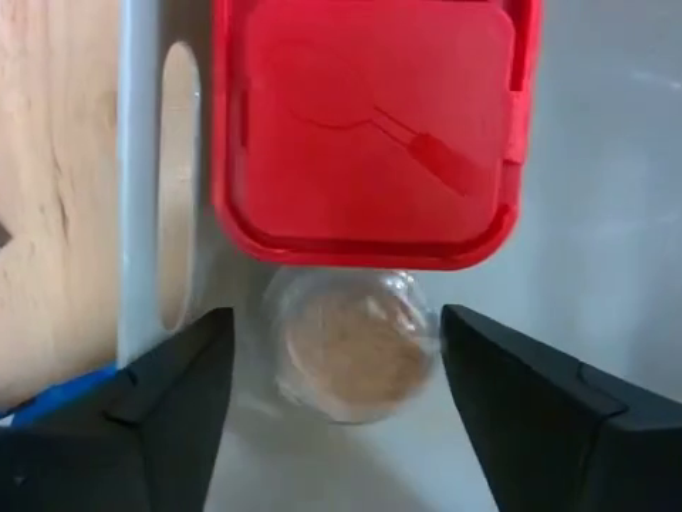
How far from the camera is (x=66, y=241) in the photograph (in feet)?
0.503

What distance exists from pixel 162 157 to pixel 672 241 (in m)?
0.168

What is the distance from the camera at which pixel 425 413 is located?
17.0 centimetres

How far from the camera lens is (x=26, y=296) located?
156mm

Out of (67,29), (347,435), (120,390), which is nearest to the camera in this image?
(120,390)

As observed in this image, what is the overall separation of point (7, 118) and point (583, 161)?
0.190 metres

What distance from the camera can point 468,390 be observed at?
95mm

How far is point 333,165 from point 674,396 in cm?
15.7

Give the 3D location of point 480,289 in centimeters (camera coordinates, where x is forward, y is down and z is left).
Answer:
(15.9, 1.1, -4.6)

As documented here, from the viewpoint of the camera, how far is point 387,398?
4.17 inches

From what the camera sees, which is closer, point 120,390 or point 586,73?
point 120,390

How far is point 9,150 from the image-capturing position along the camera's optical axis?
147 millimetres

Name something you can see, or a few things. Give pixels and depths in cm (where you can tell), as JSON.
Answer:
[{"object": "red-lidded container", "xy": [370, 128]}, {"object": "pale tray", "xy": [647, 214], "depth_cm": 15.6}]

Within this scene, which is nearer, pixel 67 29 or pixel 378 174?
pixel 378 174

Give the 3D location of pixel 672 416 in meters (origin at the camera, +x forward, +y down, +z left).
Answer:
(0.062, 0.020, -0.042)

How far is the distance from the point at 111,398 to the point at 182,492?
2.2 centimetres

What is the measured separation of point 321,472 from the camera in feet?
0.568

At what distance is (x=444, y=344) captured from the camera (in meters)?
0.108
